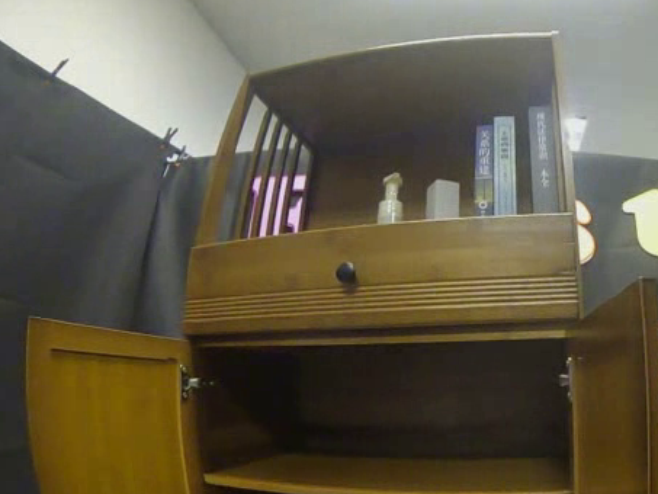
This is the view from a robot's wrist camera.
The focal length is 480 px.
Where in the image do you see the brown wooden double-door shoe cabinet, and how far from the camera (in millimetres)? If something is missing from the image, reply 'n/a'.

392,388, 868 mm

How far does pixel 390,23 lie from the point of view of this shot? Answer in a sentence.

The z-distance from the camera to pixel 390,23 is 2228 mm.

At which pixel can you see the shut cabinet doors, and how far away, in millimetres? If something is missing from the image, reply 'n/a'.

n/a

